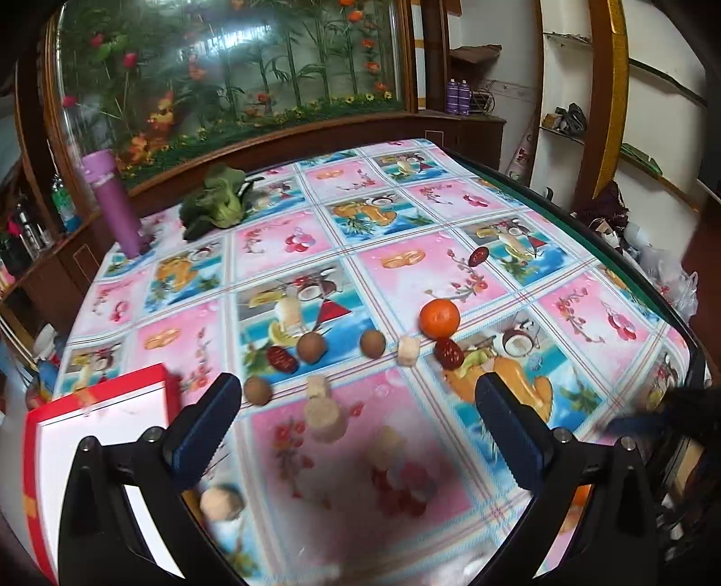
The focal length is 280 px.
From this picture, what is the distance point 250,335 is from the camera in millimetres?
228

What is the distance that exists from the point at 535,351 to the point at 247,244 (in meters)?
0.351

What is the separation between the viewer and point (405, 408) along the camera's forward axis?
0.184m

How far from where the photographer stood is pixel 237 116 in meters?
0.972

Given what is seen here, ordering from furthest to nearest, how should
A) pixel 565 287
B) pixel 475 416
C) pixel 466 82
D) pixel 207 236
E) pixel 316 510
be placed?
pixel 466 82 → pixel 207 236 → pixel 565 287 → pixel 475 416 → pixel 316 510

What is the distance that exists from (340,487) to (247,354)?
12.8 cm

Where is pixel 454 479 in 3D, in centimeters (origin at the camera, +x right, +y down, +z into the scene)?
(6.3, 11.7, 14.2)

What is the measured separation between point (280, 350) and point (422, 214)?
0.308m

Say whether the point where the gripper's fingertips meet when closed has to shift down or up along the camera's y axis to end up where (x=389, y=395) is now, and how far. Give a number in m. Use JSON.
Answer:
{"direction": "down", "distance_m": 0.037}

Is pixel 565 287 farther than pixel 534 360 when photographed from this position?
Yes

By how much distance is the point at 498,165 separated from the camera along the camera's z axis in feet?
4.741

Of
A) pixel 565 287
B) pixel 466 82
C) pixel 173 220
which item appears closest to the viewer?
pixel 565 287

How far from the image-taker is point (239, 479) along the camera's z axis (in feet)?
0.452

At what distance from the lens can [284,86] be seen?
977 mm

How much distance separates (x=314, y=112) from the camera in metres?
1.112

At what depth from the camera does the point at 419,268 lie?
30.6 centimetres

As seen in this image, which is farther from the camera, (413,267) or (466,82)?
(466,82)

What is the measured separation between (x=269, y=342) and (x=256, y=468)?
0.351 ft

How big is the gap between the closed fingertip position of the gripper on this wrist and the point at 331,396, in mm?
72

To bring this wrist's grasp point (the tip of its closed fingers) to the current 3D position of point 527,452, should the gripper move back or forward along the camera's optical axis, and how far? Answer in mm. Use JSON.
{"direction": "back", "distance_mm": 70}

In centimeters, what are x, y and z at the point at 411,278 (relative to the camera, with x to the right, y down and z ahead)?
(5.8, -2.0, 29.3)

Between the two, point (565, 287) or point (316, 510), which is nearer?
point (316, 510)

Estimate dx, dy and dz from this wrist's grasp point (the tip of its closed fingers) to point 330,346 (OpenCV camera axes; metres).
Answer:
(-0.022, 0.005, 0.093)

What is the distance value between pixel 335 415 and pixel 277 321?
10.8cm

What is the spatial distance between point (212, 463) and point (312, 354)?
0.111 meters

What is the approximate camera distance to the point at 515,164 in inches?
46.80

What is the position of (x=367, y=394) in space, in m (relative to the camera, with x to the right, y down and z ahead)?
(0.007, 0.070, 0.193)
